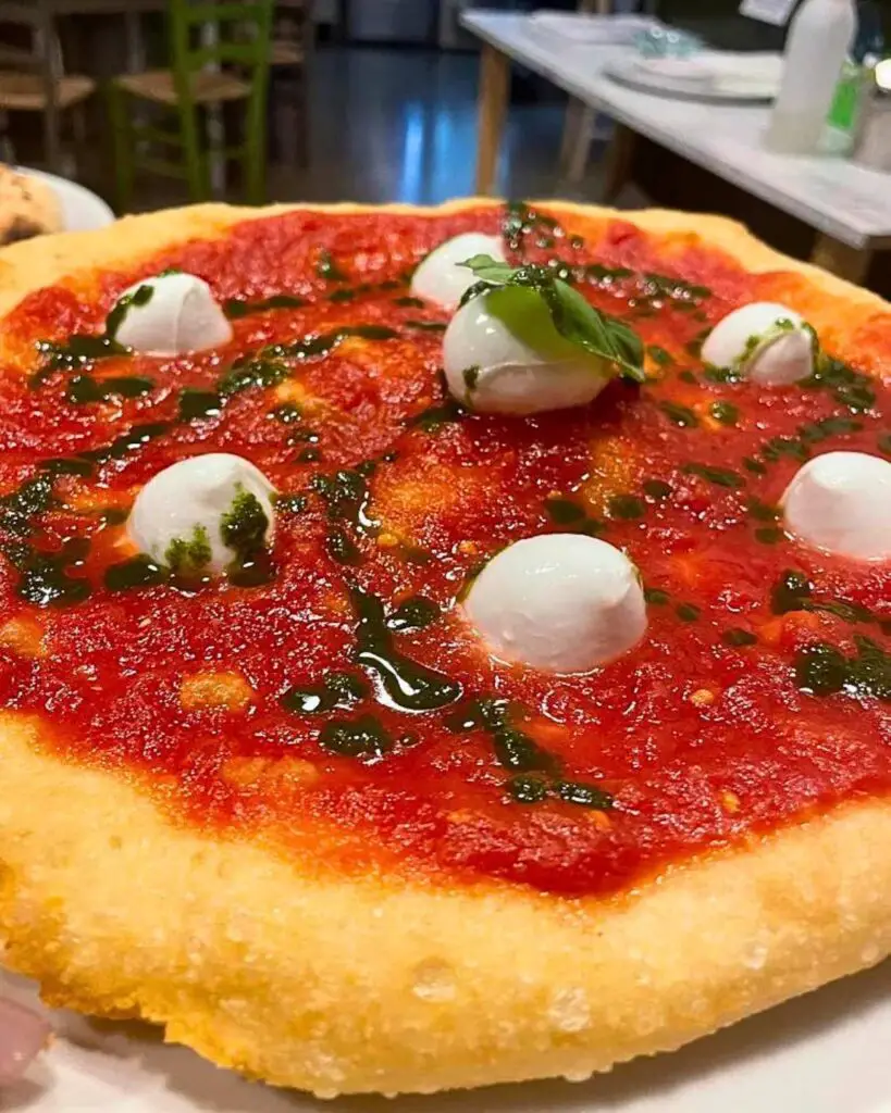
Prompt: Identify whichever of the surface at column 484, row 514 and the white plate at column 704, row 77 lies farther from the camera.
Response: It's the white plate at column 704, row 77.

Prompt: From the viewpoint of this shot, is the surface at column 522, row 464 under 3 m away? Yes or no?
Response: Yes

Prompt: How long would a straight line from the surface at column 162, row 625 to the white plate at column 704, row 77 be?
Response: 1.73 m or so.

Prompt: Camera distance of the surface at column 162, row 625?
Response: It's 1.36 m away.

